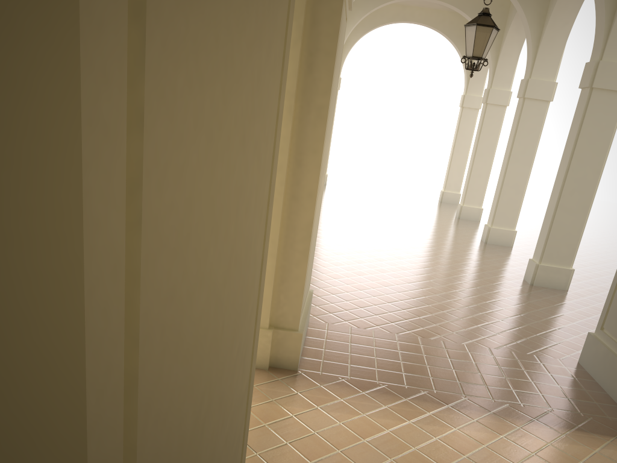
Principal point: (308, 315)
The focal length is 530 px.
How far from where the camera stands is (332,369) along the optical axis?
5633mm

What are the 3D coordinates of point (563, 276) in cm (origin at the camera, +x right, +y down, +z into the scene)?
(489, -75, 1014)

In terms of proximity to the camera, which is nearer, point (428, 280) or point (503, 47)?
point (428, 280)

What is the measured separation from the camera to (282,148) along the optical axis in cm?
470

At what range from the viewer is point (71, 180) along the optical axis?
49cm

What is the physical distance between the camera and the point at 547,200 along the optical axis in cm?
2809

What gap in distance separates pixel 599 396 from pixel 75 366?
6.43 meters

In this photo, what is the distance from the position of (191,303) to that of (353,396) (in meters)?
4.31

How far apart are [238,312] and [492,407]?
444 cm

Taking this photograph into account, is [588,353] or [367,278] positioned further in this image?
[367,278]

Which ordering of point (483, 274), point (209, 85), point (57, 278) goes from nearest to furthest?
1. point (57, 278)
2. point (209, 85)
3. point (483, 274)

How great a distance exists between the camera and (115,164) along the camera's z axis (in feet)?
1.82

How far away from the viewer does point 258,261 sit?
68.4 inches

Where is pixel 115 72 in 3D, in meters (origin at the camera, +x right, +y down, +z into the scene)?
(-0.19, -0.24, 0.52)

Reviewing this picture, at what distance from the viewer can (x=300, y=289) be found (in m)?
5.24

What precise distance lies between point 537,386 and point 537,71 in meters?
9.63

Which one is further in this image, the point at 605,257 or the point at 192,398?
the point at 605,257

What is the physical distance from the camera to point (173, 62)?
2.23 feet

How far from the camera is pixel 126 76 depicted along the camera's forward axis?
548mm

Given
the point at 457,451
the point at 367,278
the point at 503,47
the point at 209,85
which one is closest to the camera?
the point at 209,85

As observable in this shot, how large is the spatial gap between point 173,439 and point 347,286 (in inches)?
302

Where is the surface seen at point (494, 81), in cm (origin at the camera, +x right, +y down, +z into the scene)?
(565, -709, 1598)

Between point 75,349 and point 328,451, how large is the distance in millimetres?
3851
